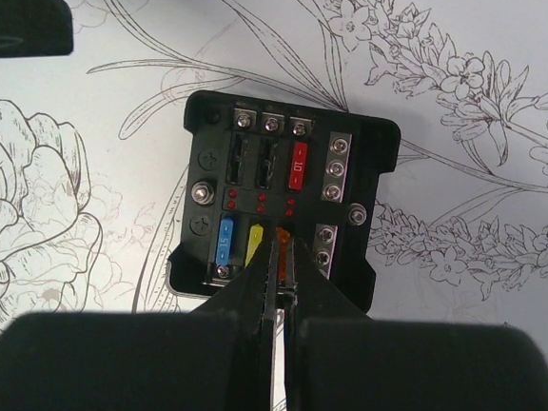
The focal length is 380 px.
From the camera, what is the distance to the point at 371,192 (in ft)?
0.563

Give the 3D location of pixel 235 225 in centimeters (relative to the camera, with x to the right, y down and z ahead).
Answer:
(-1.6, 0.9, 16.2)

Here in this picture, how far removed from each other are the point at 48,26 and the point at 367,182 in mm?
129

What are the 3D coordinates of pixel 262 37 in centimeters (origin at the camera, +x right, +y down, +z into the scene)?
(-0.6, -8.1, 17.8)

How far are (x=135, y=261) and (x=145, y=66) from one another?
96 millimetres

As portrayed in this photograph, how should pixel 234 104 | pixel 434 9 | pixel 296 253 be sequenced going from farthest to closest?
pixel 434 9 → pixel 234 104 → pixel 296 253

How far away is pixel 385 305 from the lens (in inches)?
7.68

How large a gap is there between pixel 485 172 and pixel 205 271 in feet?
0.487

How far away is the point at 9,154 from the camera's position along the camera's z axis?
0.602 ft

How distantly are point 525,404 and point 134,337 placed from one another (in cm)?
3.3

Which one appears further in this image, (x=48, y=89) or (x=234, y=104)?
(x=48, y=89)

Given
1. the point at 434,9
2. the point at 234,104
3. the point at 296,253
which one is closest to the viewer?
the point at 296,253

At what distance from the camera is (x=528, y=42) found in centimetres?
18.0

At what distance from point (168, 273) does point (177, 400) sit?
133 mm

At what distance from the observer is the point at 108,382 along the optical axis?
31mm

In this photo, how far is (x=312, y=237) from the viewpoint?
164mm

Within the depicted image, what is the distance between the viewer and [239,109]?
0.523 feet

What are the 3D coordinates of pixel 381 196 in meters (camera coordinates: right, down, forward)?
(0.054, -0.005, 0.188)

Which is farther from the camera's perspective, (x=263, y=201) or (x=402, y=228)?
(x=402, y=228)

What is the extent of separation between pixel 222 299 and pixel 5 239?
0.159 meters

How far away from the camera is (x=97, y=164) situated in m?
0.185

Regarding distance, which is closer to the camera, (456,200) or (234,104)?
(234,104)

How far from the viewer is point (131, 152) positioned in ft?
0.604
